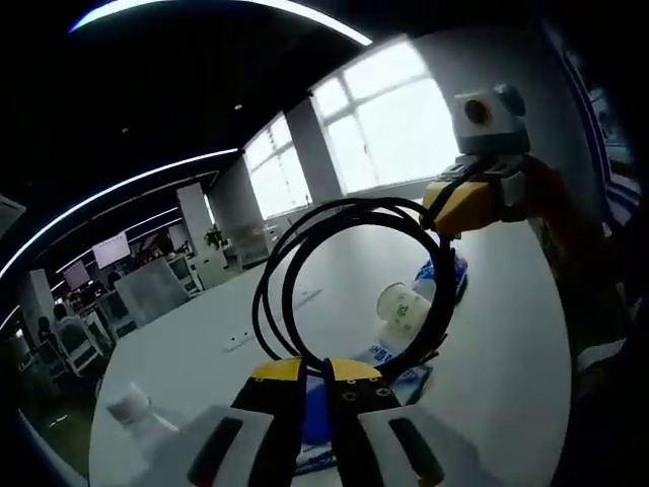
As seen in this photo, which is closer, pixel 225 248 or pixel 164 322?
pixel 164 322

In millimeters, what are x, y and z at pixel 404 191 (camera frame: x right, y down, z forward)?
(1011, -796, 2379)

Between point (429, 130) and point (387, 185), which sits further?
point (387, 185)

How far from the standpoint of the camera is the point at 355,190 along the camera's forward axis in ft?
9.634

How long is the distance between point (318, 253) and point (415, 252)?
1.478ft

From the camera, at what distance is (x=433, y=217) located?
0.391 feet

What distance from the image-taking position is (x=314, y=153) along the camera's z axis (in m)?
3.077

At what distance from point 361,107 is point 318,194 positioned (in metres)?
1.552

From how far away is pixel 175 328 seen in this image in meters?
0.594

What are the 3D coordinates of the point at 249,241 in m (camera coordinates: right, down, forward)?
(-0.979, -0.209, 2.873)

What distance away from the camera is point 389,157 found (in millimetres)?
2357

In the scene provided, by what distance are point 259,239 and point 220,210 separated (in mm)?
4132

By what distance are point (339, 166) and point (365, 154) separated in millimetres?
494

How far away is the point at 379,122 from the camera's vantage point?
2.220 m

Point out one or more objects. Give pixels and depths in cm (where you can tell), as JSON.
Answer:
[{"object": "blue-and-white packet", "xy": [407, 376], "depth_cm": 21.0}, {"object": "white table", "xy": [507, 344]}]

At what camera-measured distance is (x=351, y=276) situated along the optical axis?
1.970 feet

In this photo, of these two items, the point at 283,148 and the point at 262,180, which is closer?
the point at 283,148

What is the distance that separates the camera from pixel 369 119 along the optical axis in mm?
2288
